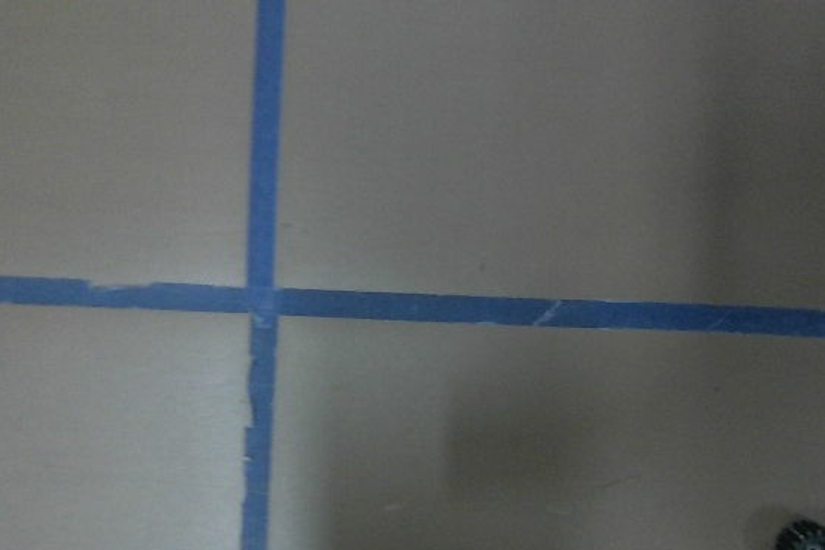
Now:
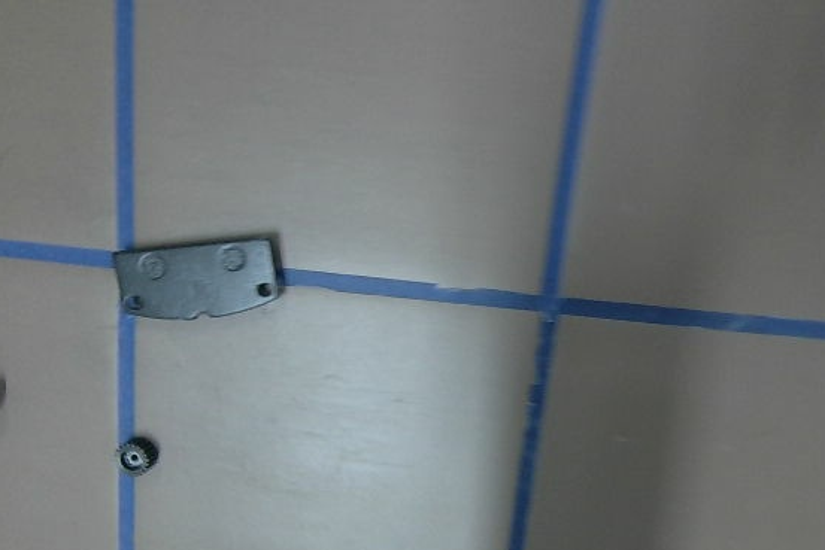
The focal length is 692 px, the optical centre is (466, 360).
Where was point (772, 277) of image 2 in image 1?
[592, 241]
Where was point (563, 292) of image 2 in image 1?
[280, 282]
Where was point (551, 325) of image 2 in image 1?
[268, 333]
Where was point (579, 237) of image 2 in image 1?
[297, 196]
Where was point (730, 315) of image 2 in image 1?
[537, 302]
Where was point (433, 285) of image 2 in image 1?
[84, 282]
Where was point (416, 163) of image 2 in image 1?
[42, 96]
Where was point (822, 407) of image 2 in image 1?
[695, 437]
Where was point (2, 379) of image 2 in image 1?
out of view
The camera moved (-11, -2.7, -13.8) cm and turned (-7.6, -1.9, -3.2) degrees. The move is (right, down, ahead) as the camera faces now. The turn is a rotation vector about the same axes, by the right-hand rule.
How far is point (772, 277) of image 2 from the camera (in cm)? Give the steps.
In image 1: (592, 241)
Lens distortion: small
Without the rotation = (592, 241) rotated by (7.6, 1.9, 3.2) degrees = (630, 151)
Disparity in x = 630 − 772 = -142 px
Pixels from centre = 630 − 466 = 164 px
Depth = (focal length × move right − pixels from centre × move ahead) ÷ disparity = (692 × (-11) − 164 × (-13.8)) ÷ (-142) = (-7612 − (-2263.2)) ÷ (-142) = -5348.8 ÷ (-142) = 37.7 cm
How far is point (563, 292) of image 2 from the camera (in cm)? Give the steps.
In image 1: (280, 282)
Lens distortion: small
Without the rotation = (280, 282) rotated by (7.6, 1.9, 3.2) degrees = (307, 178)
Disparity in x = 307 − 563 = -256 px
Pixels from centre = 307 − 466 = -159 px
Depth = (focal length × move right − pixels from centre × move ahead) ÷ disparity = (692 × (-11) − (-159) × (-13.8)) ÷ (-256) = (-7612 − 2194.2) ÷ (-256) = -9806.2 ÷ (-256) = 38.3 cm
